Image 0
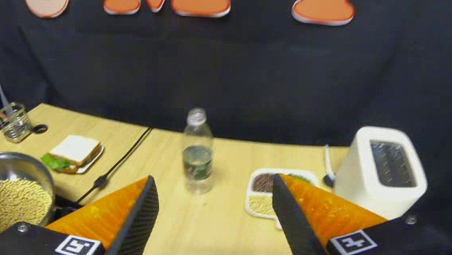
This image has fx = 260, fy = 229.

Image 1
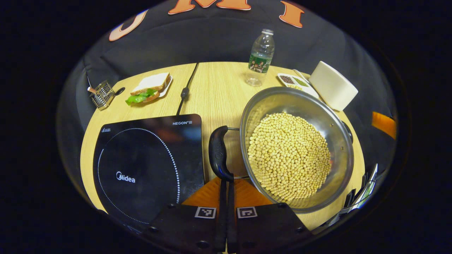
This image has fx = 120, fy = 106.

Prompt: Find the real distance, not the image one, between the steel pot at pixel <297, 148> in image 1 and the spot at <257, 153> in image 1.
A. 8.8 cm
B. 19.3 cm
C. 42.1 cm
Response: A

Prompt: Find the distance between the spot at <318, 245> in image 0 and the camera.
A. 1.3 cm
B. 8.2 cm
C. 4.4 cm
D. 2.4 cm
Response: B

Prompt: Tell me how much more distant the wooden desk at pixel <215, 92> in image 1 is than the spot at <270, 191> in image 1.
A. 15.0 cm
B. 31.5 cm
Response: A

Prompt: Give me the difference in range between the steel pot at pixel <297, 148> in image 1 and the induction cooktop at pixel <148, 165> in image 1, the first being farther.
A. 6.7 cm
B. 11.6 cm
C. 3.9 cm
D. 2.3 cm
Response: A

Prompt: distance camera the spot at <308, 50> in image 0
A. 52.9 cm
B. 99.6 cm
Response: A

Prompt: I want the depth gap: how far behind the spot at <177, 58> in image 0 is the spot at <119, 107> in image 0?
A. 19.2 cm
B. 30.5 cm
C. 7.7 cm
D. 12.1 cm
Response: D

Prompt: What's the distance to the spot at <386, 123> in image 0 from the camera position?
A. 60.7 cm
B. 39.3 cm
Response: A

